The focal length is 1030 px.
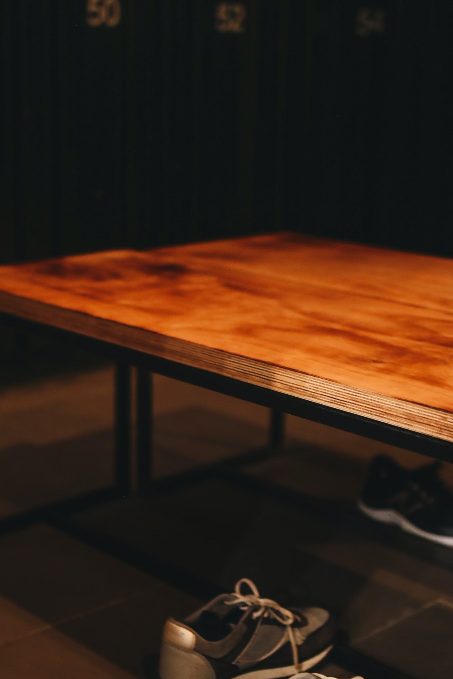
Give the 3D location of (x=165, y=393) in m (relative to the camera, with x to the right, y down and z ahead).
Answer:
(-0.19, 0.17, 3.26)

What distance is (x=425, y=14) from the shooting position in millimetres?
3620

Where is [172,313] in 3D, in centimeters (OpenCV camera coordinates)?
(-9, -4, 162)

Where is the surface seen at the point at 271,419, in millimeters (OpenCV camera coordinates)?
(119, 213, 2738)

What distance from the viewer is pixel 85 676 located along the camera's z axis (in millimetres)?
1640

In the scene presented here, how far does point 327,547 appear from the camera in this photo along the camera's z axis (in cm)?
217

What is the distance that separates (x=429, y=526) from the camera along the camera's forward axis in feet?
7.25

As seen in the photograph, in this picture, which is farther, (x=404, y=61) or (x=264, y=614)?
(x=404, y=61)

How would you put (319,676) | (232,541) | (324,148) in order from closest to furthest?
(319,676) → (232,541) → (324,148)

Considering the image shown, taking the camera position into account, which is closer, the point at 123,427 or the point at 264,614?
the point at 264,614

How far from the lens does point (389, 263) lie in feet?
6.88

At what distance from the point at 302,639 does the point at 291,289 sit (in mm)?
592

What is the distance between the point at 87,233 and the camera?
341 cm

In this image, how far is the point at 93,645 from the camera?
1740 mm

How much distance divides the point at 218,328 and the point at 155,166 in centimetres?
213

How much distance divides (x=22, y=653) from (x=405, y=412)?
872 millimetres

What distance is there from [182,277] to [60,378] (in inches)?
61.4

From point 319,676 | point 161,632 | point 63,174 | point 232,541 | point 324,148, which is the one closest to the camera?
point 319,676

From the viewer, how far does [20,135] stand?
10.5 feet

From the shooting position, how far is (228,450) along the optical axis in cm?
278

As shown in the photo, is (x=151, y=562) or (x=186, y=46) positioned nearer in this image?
(x=151, y=562)

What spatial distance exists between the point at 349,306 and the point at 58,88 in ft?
6.19

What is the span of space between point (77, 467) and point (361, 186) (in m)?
1.84
